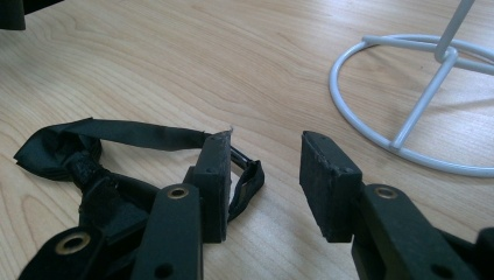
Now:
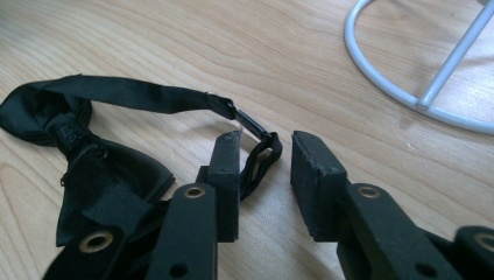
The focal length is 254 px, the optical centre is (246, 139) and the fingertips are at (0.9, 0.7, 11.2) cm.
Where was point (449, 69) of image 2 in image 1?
[416, 114]
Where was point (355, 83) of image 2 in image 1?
[338, 126]
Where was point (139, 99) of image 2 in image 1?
[145, 138]
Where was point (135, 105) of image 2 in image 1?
[142, 143]
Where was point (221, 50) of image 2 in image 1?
[222, 96]
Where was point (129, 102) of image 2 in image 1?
[136, 140]
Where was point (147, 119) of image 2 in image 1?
[154, 157]
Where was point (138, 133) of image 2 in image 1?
[146, 169]
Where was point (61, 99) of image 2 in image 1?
[76, 139]
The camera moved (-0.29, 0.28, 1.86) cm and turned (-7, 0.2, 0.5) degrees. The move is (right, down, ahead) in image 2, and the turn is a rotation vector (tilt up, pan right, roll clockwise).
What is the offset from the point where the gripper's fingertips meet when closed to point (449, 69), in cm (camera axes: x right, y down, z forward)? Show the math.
Match in image 1: (416, 114)
Lens distortion: small
Without the rotation = (416, 114) rotated by (7, -0.2, -0.5) degrees = (418, 81)
Shift in x = 418 - 449 = -31 px
Pixels from centre = 418 - 246 = 172 px
Depth = (focal length · move right - pixels from centre · move ahead) / shift = (254 · (-0.29) - 172 · 1.86) / (-31) = (-73.66 - 319.92) / (-31) = -393.58 / (-31) = 12.7 cm
Right of the camera = (x - centre x) · depth / focal length = (449 - 246) · 12.7 / 254 = 10.2 cm
Down from the camera = (y - centre y) · depth / focal length = (69 - 139) · 12.7 / 254 = -3.5 cm
From the fingertips = (right, down, depth) - fingertips = (10.2, -3.5, 12.7) - (0.9, 0.7, 11.2) = (9.3, -4.2, 1.5) cm
Between the fingers? no
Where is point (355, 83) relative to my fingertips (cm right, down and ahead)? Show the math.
Match in image 1: (338, 126)
Lens distortion: small
Without the rotation = (338, 126) rotated by (7, -0.2, -0.5) degrees = (338, 94)
Shift in x = 338 - 355 = -17 px
Pixels from centre = 338 - 246 = 92 px
Depth = (focal length · move right - pixels from centre · move ahead) / shift = (254 · (-0.29) - 92 · 1.86) / (-17) = (-73.66 - 171.12) / (-17) = -244.78 / (-17) = 14.4 cm
Right of the camera = (x - centre x) · depth / focal length = (355 - 246) · 14.4 / 254 = 6.2 cm
Down from the camera = (y - centre y) · depth / focal length = (83 - 139) · 14.4 / 254 = -3.2 cm
From the fingertips = (right, down, depth) - fingertips = (6.2, -3.2, 14.4) - (0.9, 0.7, 11.2) = (5.3, -3.9, 3.2) cm
Between the fingers? no
